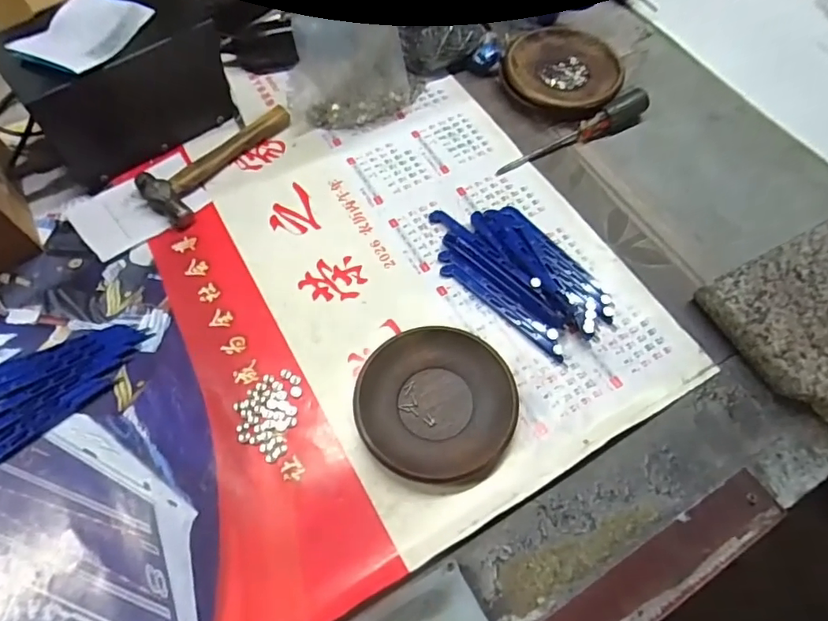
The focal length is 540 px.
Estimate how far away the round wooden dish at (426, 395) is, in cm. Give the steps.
Edge pixels: (352, 404), (519, 404)
Real span across the line of sight: about 12.2 cm
Span in the image = 519 - 352 = 167 px
Distance from the camera = focal length * real span / span in the image = 540 * 12.2 / 167 = 39.4 cm
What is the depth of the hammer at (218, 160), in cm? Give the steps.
Edge pixels: (139, 193), (290, 117)
Real span across the line of sight: about 15.5 cm
Span in the image = sqrt((290 - 139)^2 + (193 - 117)^2) = 169 px
Distance from the camera = focal length * real span / span in the image = 540 * 15.5 / 169 = 49.5 cm
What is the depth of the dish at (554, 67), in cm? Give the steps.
Edge pixels: (500, 73), (624, 73)
Real span across the line of sight: about 12.6 cm
Span in the image = 624 - 500 = 124 px
Distance from the camera = focal length * real span / span in the image = 540 * 12.6 / 124 = 54.9 cm
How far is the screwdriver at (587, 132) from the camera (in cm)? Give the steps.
Edge pixels: (499, 175), (643, 88)
Real span across the line of sight: about 16.1 cm
Span in the image = sqrt((643 - 499)^2 + (175 - 88)^2) = 168 px
Distance from the camera = focal length * real span / span in the image = 540 * 16.1 / 168 = 51.8 cm
